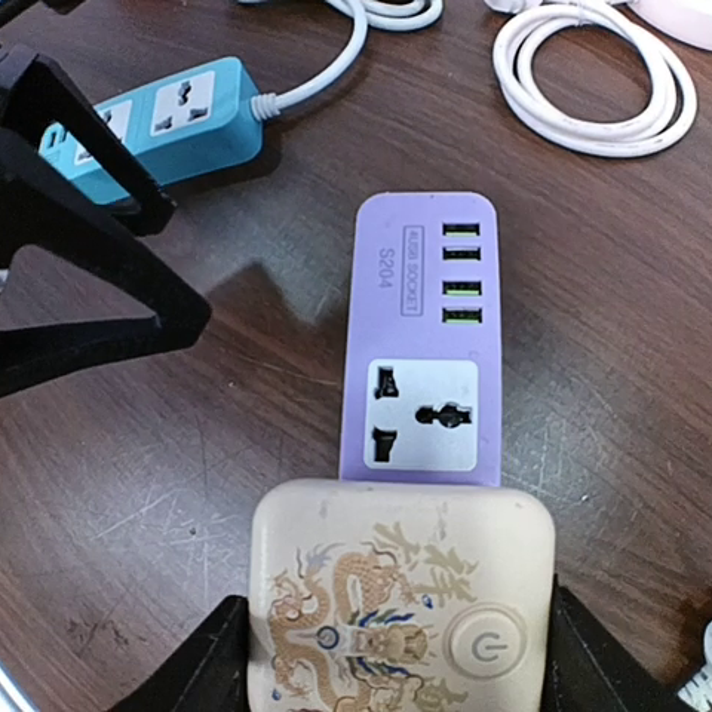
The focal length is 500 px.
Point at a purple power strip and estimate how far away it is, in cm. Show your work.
Location: (424, 333)
Endpoints: (348, 334), (500, 340)
Apparent size = sqrt((500 - 348)^2 + (340 - 334)^2) = 152 px
Physical size: about 4.8 cm
Distance = focal length * physical size / apparent size = 500 * 4.8 / 152 = 15.8 cm
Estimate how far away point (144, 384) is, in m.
0.217
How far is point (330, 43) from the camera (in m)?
0.246
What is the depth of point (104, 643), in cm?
19.2
